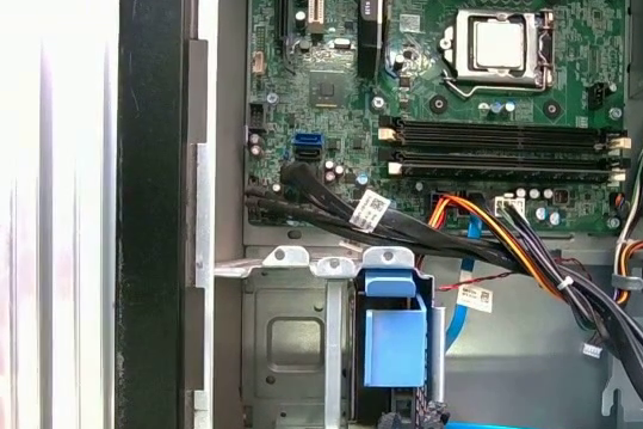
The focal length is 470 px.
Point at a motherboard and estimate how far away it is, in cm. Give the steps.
Position in the image: (418, 77)
Edge pixels: (249, 95), (624, 95)
Size in pixels = 624 - 249 = 375 px
Physical size ≈ 24.4 cm
Depth = focal length * physical size / size in pixels = 470 * 24.4 / 375 = 30.6 cm
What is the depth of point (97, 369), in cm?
30.4
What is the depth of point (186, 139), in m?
0.141
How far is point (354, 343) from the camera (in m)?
0.164
